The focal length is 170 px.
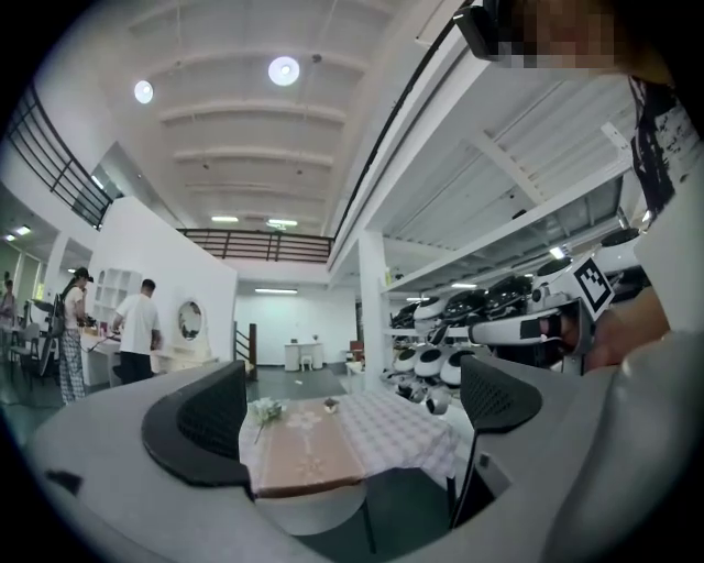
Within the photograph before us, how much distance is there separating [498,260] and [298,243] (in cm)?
443.2

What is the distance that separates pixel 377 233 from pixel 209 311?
104.28 inches

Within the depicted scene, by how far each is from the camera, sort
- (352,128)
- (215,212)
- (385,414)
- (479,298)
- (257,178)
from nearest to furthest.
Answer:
(385,414), (479,298), (352,128), (257,178), (215,212)

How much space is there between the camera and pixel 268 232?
4.204 m

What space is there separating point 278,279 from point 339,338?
2558mm

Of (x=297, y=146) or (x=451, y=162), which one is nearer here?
(x=451, y=162)

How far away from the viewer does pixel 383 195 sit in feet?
4.989

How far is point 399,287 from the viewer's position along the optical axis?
5.001 feet

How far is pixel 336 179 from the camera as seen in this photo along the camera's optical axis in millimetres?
4528

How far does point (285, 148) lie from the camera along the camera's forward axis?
423.0cm

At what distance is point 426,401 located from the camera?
0.913 metres

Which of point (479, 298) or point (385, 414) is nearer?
point (385, 414)

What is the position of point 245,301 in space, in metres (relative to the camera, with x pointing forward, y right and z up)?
(4.410, -3.305, -0.647)

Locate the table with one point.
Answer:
(318, 445)

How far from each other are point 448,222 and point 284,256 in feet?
12.624

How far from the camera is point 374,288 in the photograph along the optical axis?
72.61 inches

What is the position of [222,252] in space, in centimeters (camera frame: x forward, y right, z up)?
(365.6, -351.9, 73.2)

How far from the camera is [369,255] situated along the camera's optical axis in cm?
198.8
